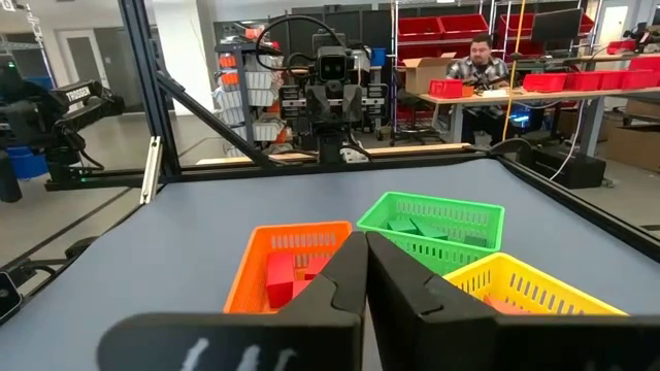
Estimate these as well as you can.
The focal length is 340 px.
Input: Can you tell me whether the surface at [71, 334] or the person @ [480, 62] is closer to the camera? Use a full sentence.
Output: Comparing the surface at [71, 334] and the person @ [480, 62], the smaller distance from the camera belongs to the surface at [71, 334].
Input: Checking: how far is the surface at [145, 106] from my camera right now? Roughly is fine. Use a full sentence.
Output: Looking through the camera, the surface at [145, 106] is about 67 centimeters away.
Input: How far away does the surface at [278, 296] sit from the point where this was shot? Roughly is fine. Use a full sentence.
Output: In this image, the depth of the surface at [278, 296] is roughly 33 centimeters.
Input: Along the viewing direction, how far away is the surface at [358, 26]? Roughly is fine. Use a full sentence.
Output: From where the picture was taken, the surface at [358, 26] is about 387 centimeters away.
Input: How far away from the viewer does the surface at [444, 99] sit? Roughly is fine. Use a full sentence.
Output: Measured from the camera, the surface at [444, 99] is 236 centimeters away.
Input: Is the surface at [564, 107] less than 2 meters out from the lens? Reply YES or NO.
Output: NO
